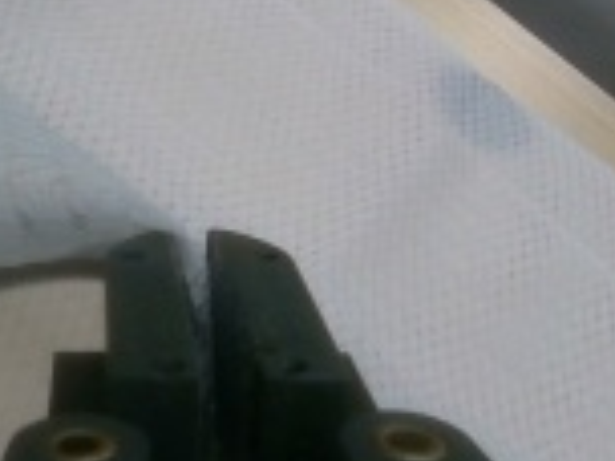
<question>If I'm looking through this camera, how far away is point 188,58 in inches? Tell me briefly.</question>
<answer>It's 13.5 inches away.</answer>
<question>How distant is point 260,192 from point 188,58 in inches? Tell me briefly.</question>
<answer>My estimate is 2.5 inches.</answer>
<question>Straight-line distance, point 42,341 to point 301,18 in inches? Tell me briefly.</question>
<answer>Somewhere around 7.8 inches.</answer>
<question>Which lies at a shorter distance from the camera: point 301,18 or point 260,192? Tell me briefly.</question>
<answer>Point 260,192 is closer to the camera.</answer>
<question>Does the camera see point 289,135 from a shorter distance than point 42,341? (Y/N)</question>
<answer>N</answer>
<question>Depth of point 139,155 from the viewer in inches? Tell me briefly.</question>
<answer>Estimated at 12.0 inches.</answer>
